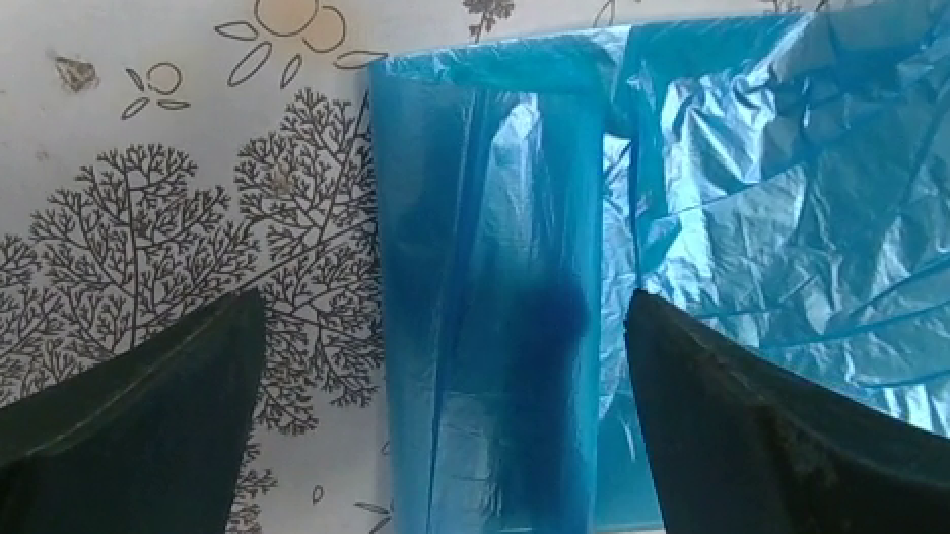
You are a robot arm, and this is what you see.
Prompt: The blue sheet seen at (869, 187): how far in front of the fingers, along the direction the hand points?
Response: 3.8 cm.

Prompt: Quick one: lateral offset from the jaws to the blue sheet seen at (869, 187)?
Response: My estimate is 9.6 cm right.

